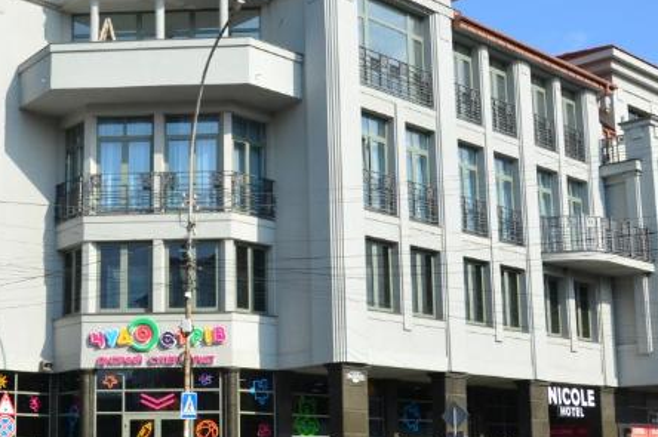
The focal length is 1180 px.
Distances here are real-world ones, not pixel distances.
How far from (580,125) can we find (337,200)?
14949mm

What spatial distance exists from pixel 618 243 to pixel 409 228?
11.3m

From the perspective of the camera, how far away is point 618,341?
43.1m

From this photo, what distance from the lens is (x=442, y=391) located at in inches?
1401

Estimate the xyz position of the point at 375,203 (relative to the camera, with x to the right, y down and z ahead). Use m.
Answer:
(1.30, -0.42, 33.82)

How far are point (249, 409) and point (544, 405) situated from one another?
11.3 m

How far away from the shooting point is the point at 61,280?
32994mm

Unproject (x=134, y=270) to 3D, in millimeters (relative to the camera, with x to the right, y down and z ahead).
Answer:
(-5365, 1428, 32101)

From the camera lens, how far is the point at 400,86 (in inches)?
1399

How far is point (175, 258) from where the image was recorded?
3204 cm

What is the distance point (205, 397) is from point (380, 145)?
9.00 meters

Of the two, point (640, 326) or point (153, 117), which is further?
point (640, 326)

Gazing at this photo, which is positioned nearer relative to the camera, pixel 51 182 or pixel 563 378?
pixel 51 182

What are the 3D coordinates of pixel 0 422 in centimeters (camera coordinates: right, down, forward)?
(-765, 478, 2685)

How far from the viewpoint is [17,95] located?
109 ft

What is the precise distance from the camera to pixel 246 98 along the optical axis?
108 feet

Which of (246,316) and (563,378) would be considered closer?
(246,316)

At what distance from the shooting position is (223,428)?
103 feet

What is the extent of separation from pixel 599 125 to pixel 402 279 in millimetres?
14272

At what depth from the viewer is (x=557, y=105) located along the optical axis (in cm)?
4261

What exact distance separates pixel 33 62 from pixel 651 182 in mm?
22877
